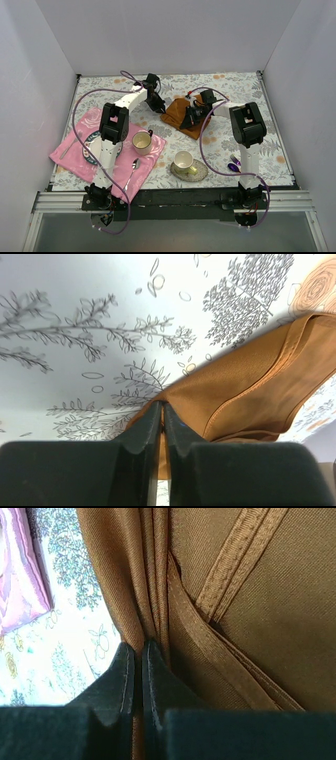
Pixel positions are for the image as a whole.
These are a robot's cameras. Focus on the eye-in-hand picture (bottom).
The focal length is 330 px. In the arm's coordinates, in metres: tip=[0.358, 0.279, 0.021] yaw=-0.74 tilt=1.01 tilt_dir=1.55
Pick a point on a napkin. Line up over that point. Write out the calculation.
Napkin: at (268, 570)
Where the gripper would land: (155, 645)
Offset right in the image: about 0.055 m
Offset up in the image: about 0.038 m
Image right, in the arm's axes = (cos(yaw), sin(yaw)) = (cos(-0.74), sin(-0.74)) = (0.738, -0.674)
Image up, in the arm's axes = (-sin(yaw), cos(yaw)) = (0.674, 0.738)
Move = offset right * image right + offset up * image up = 0.055 * (0.738, -0.674) + 0.038 * (0.674, 0.738) = (0.066, -0.009) m
Goal = tip + move = (0.358, 0.279) + (0.066, -0.009) = (0.424, 0.270) m
Distance to move = sqrt(0.066^2 + (-0.009)^2) = 0.067 m
Lined up before the move (within 0.02 m)? 0.067 >= 0.02, so no
